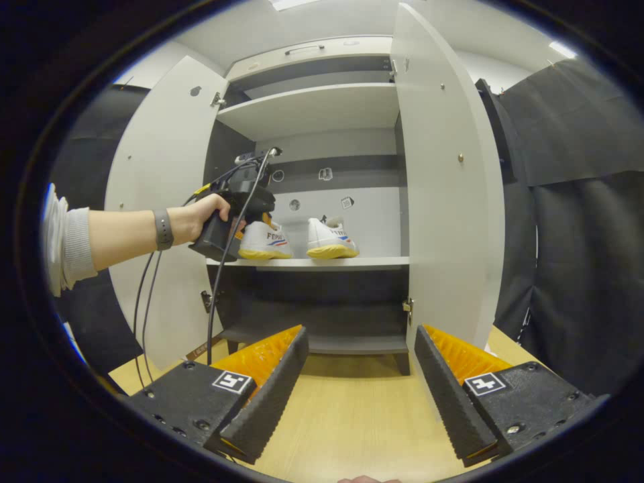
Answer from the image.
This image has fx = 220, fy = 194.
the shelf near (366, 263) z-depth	38 centimetres
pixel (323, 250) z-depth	38 centimetres
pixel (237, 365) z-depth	9 centimetres
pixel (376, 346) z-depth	38 centimetres
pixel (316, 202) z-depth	68 centimetres
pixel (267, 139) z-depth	70 centimetres
